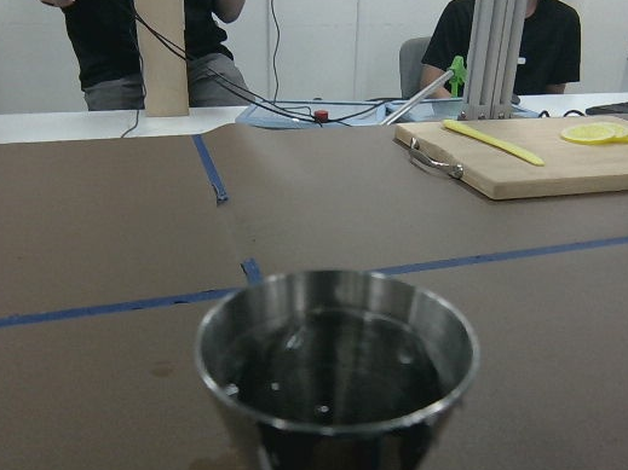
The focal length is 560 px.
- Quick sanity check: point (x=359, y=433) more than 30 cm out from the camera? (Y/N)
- N.
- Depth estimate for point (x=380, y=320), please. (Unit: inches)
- 6.2 in.
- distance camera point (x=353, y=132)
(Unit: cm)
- 72.2 cm.
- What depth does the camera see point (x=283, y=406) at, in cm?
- 16.2 cm.
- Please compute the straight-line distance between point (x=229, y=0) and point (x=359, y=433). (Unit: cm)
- 160.6 cm.
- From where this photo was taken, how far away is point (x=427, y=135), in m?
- 0.637 m.
